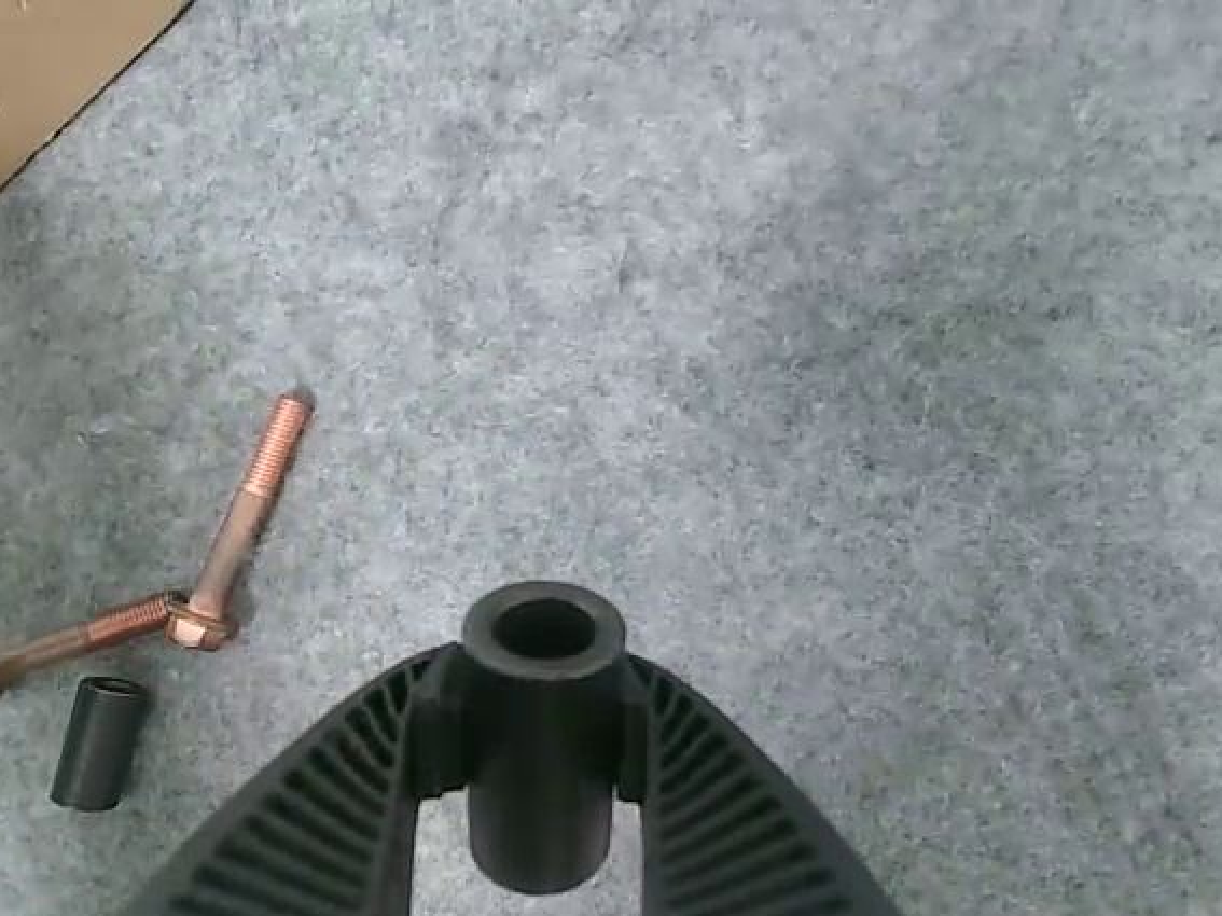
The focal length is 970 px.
How big is the loose sleeve @ (x=95, y=740) along its longest side (inches)?
Answer:
1.5 inches
I want the one farther from the camera, the black sleeve @ (x=539, y=820) or the loose sleeve @ (x=95, y=740).
Answer:
The loose sleeve
